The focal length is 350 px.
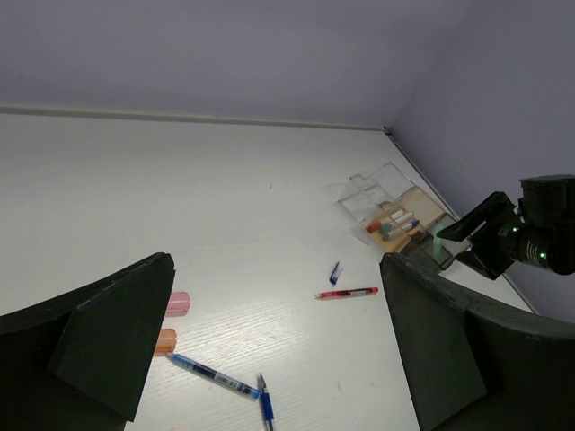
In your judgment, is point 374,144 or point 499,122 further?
point 374,144

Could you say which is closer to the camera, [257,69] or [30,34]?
[30,34]

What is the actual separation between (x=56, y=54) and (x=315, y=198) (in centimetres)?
50.4

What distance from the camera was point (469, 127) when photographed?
33.68 inches

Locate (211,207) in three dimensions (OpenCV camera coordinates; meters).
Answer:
(-0.130, -0.021, 0.582)

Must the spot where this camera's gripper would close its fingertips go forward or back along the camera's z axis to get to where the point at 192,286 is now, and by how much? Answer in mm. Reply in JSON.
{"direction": "forward", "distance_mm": 327}

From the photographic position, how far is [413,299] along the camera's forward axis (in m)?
0.11

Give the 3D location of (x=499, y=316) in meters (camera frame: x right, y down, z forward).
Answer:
(0.047, 0.021, 0.078)

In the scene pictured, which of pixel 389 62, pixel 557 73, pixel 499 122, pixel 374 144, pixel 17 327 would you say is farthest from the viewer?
pixel 374 144

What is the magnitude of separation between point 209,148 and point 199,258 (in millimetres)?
259

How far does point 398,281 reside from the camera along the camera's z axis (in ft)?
0.42

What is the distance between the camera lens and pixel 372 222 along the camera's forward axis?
2.274ft

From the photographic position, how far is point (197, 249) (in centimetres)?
51.9

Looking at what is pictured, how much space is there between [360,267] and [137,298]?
535 mm

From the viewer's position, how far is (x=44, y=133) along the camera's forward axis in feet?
1.83

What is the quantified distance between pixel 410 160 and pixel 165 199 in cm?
67.7

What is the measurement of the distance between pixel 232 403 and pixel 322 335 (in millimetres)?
160

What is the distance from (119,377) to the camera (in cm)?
10.5

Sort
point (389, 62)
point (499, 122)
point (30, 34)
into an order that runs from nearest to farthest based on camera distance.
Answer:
1. point (30, 34)
2. point (499, 122)
3. point (389, 62)

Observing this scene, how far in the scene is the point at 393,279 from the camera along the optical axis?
13.4 cm

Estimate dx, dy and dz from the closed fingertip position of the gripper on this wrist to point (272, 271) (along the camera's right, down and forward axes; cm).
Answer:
(-2.1, 6.2, 39.3)

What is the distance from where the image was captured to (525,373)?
0.06m

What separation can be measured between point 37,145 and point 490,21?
3.090ft

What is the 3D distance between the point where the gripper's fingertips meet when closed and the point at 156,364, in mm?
323

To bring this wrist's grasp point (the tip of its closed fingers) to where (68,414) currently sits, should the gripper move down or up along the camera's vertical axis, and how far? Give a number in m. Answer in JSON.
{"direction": "down", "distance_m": 0.030}

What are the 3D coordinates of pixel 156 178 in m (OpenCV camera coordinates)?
(-0.221, -0.070, 0.581)
